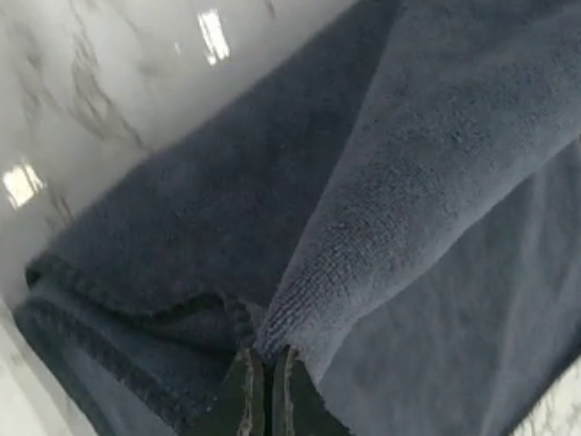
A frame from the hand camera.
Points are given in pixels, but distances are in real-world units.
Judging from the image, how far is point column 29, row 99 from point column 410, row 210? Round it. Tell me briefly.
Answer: Close to 11 cm.
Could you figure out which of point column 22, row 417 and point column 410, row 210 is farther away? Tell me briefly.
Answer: Point column 22, row 417.
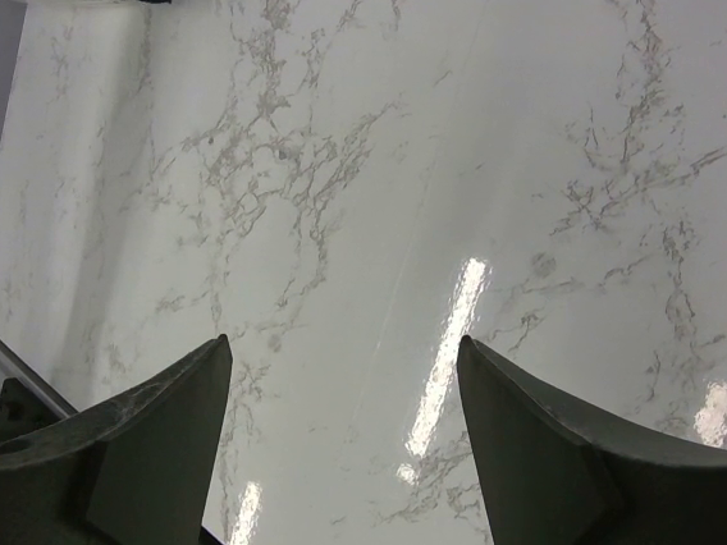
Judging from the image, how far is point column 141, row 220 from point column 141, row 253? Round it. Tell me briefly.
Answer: Close to 3 cm.
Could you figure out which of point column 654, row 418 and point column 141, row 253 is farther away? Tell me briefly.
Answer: Point column 141, row 253.
